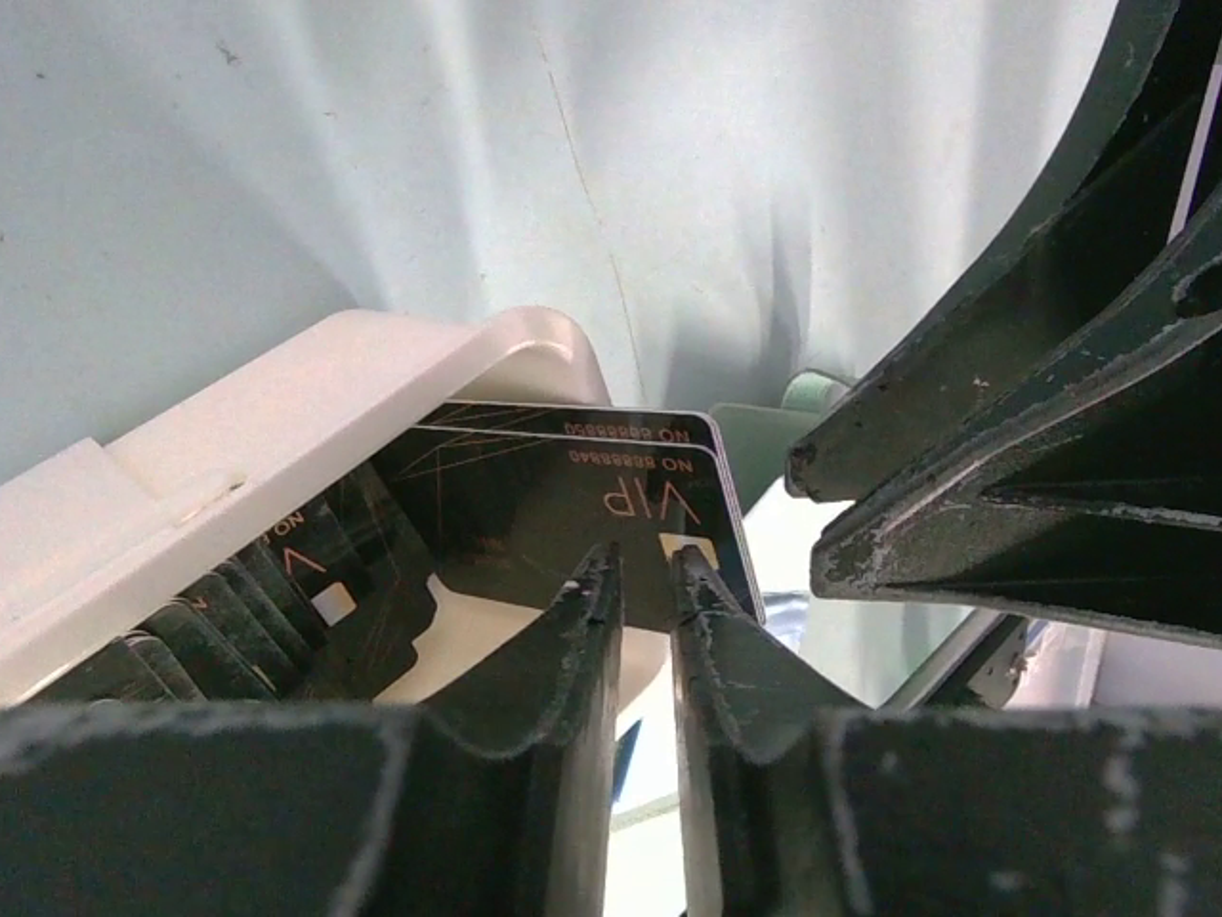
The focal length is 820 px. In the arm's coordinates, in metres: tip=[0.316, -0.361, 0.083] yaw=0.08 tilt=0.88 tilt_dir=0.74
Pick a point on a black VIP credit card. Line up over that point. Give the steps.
Black VIP credit card: at (514, 497)
Spot straight below the gripper: (563, 523)
Offset right in the image ≈ -0.007 m
Offset up in the image ≈ 0.005 m
Image right, in the arm's axes = (cos(yaw), sin(yaw)) = (cos(0.08), sin(0.08)) = (0.997, 0.080)
Image up, in the arm's axes = (-sin(yaw), cos(yaw)) = (-0.080, 0.997)
Move = offset right × image right + offset up × image up = -0.007 × (0.997, 0.080) + 0.005 × (-0.080, 0.997) = (-0.007, 0.004) m
Goal = tip + move = (0.316, -0.361) + (-0.007, 0.004) = (0.309, -0.357) m
Length of the move = √((-0.007)² + 0.004²) = 0.008 m
Already lined up (within 0.02 m)? 0.008 < 0.02, so yes
